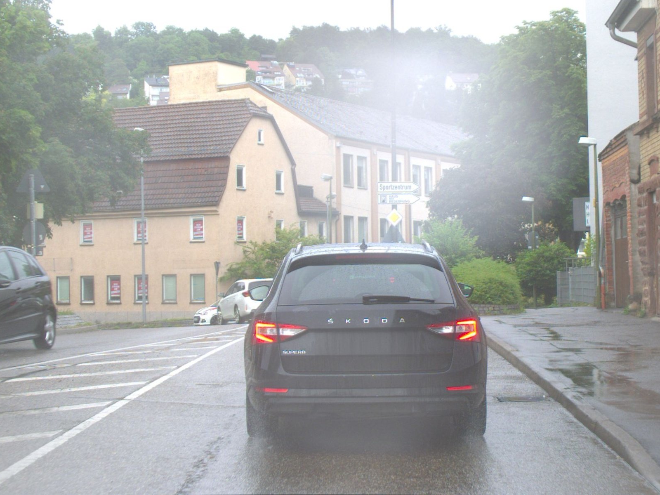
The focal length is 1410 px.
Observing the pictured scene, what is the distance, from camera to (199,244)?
243 feet

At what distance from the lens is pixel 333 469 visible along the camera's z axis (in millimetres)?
9295

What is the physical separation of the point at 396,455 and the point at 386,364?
690 mm

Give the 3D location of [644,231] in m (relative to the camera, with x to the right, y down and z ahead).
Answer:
(6.38, -0.33, 28.74)

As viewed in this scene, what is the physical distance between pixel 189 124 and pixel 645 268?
51.2 m

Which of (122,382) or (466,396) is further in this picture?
(122,382)

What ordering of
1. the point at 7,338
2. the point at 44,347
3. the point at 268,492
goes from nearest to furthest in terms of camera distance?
1. the point at 268,492
2. the point at 7,338
3. the point at 44,347

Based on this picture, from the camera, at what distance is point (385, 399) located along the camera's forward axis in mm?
9229

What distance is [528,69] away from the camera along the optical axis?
76.8 metres

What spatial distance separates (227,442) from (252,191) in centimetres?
6542

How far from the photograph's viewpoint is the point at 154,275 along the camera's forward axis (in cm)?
7574

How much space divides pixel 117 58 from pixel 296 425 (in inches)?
1662

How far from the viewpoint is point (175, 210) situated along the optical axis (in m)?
74.4

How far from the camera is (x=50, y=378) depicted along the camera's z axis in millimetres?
15753

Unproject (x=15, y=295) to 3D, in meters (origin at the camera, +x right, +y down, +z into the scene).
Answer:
(-4.38, 0.66, 19.62)

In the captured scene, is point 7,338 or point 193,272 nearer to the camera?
point 7,338

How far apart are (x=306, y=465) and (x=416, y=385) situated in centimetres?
90

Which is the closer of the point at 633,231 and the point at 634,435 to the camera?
the point at 634,435

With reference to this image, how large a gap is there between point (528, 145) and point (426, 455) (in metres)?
68.6

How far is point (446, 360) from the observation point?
30.4 feet

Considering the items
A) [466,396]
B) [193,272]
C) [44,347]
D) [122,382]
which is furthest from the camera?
[193,272]

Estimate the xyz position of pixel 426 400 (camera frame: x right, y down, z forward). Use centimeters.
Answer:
(63, 99, 925)

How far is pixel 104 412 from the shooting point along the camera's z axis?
487 inches
